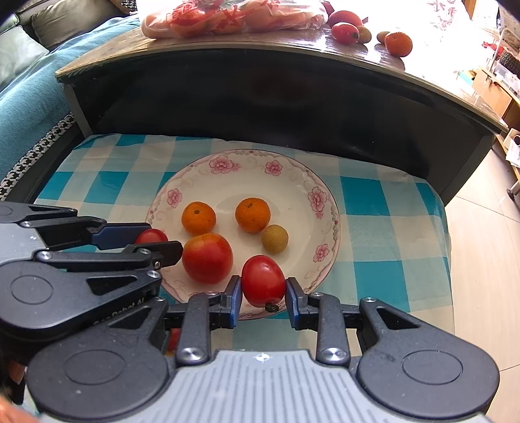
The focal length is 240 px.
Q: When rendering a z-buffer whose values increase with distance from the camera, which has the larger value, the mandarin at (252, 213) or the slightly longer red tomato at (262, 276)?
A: The mandarin
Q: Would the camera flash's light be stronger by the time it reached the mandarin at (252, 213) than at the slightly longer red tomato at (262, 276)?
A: No
